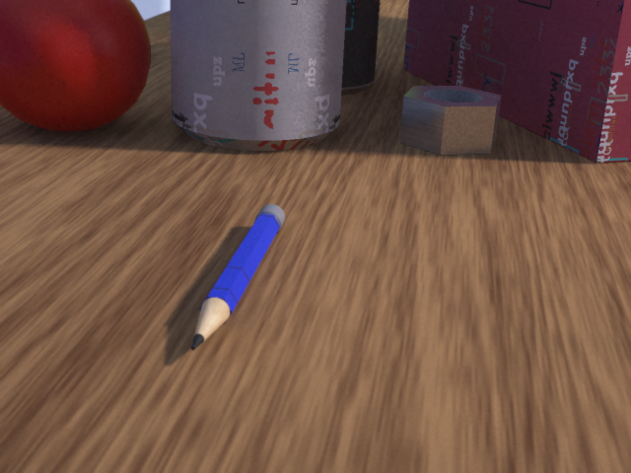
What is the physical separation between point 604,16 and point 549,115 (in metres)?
0.054

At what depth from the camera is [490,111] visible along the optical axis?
0.360 m

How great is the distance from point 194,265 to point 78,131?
14.9cm

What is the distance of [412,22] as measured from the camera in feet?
1.675

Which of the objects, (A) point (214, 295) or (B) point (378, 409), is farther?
(A) point (214, 295)

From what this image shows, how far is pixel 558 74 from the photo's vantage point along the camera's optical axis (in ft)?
1.247

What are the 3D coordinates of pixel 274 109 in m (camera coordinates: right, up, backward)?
(-0.016, 0.049, -0.344)

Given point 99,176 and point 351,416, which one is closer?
point 351,416

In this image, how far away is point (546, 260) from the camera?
263 mm

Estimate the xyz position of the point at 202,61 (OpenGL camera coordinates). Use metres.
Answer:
(-0.044, 0.068, -0.342)

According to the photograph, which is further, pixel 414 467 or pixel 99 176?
pixel 99 176

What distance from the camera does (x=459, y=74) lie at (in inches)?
18.20

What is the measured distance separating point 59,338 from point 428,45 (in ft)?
1.116

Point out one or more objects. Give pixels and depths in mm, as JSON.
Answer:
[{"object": "nut", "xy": [450, 119], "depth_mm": 357}]

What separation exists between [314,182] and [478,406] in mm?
150

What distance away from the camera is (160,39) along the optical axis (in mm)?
588

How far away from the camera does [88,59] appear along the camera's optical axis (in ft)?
1.100

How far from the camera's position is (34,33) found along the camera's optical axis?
1.082 feet
